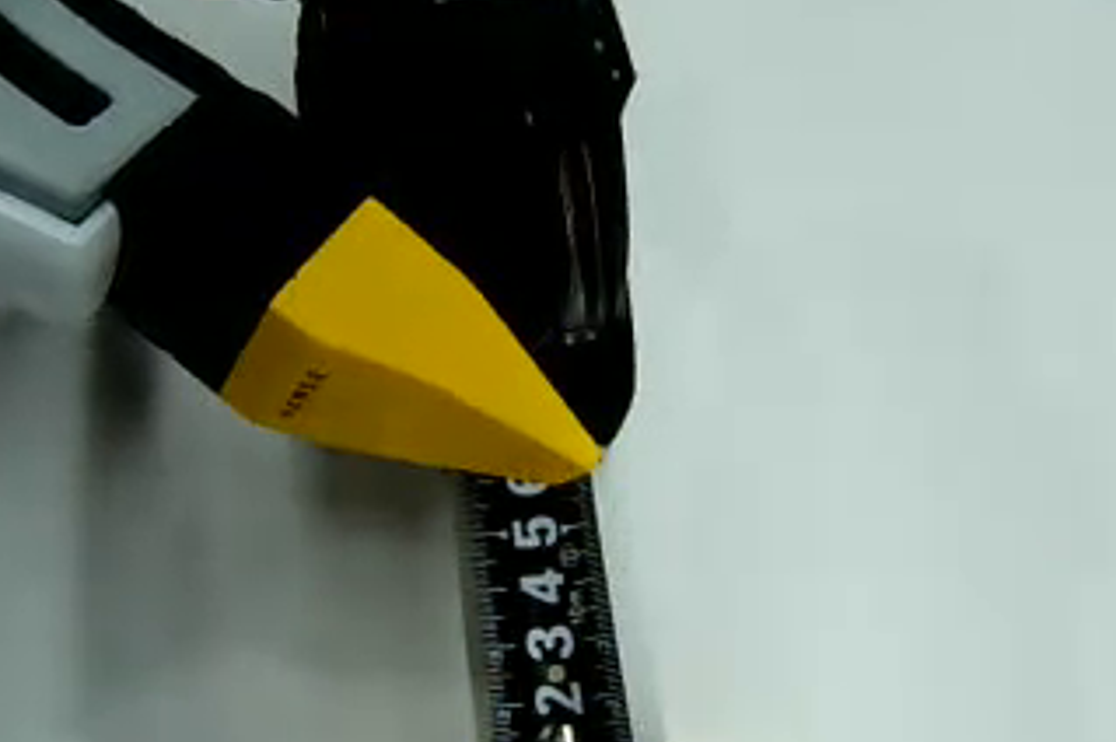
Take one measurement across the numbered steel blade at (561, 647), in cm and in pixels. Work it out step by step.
Physical size ≈ 2.2 cm
Edge pixels: (477, 661), (612, 639)
Apparent size = √((612 − 477)² + (661 − 639)²) = 137 px
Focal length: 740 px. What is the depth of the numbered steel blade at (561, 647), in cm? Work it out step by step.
Depth = focal length × physical size ÷ apparent size = 740 × 2.2 ÷ 137 = 11.9 cm
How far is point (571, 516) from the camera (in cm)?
12.0
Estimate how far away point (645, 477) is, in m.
0.15
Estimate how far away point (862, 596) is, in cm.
13.7
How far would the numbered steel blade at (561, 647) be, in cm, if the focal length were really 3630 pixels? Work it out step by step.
Depth = focal length × physical size ÷ apparent size = 3630 × 2.2 ÷ 137 = 58.3 cm
